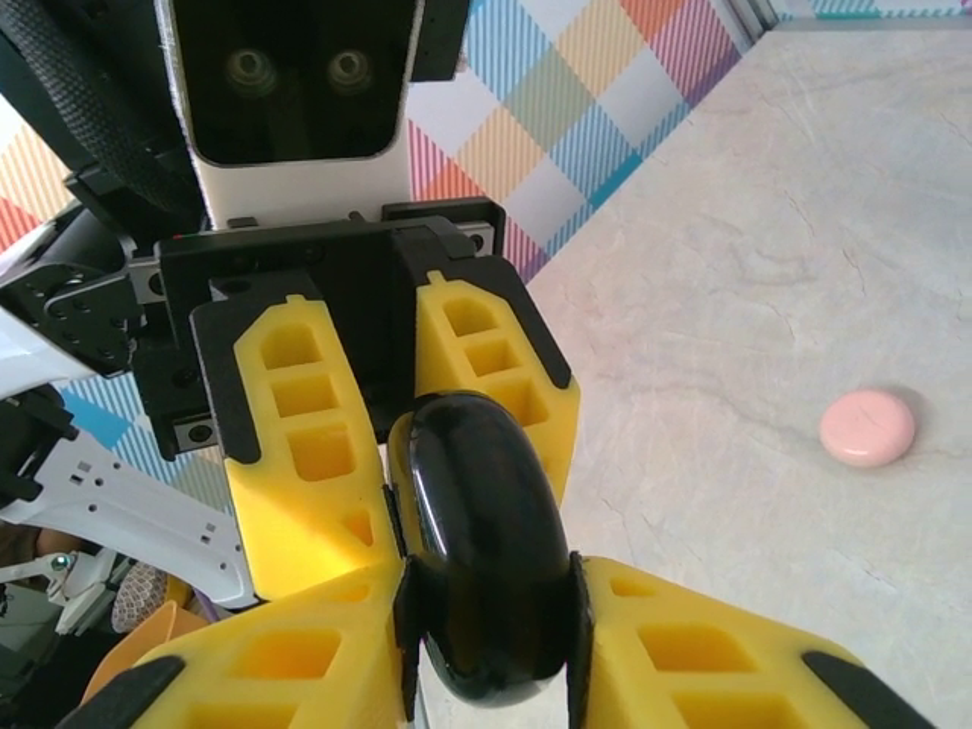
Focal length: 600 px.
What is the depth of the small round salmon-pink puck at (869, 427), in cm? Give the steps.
Real size ≈ 4.8 cm
Edge pixels: (869, 388), (869, 467)
Size in the image = 467 − 388 = 79 px
Depth = focal length × real size ÷ size in the image = 600 × 4.8 ÷ 79 = 36.5 cm
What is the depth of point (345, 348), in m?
0.15
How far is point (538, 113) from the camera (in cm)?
72.4
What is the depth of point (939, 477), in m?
0.33
